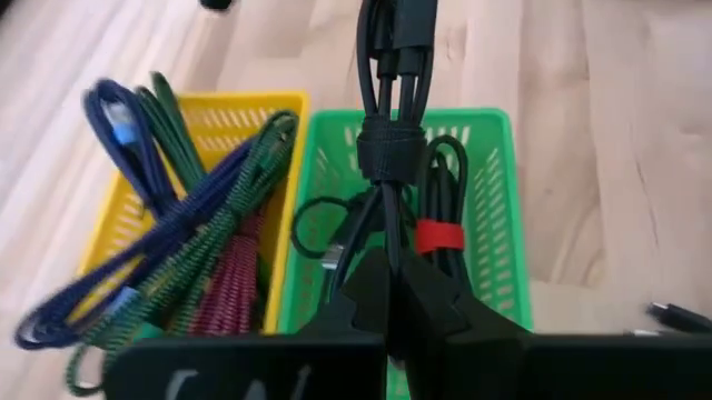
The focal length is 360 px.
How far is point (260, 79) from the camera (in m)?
0.304
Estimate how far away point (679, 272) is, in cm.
20.9
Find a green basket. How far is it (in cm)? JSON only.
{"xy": [329, 178], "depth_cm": 22.7}
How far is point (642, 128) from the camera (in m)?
0.248
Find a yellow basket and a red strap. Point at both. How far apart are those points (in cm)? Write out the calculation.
Yellow basket: at (226, 117), depth ~ 23.5 cm
Red strap: at (438, 235), depth ~ 19.8 cm
Difference in the image plane ~ 15.0 cm
Depth difference = 23.5 - 19.8 = 3.7 cm
Total distance = sqrt(difference in the image plane**2 + depth difference**2) = sqrt(15.0**2 + 3.7**2) = 15.4 cm
